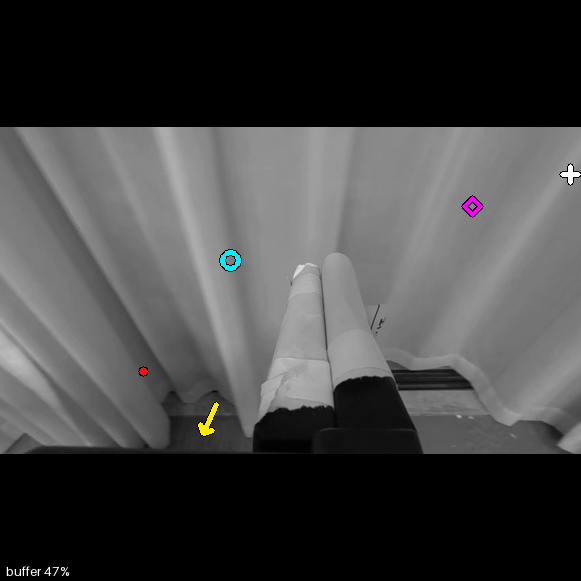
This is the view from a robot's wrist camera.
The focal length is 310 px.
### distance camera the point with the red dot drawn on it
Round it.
74 cm

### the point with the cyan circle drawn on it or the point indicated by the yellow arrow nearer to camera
The point with the cyan circle drawn on it

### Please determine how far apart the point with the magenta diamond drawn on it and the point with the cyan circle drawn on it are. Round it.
42 cm

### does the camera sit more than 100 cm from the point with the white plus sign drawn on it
No

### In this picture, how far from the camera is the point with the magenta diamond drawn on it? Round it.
52 cm

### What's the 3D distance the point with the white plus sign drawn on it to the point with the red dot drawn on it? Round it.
92 cm

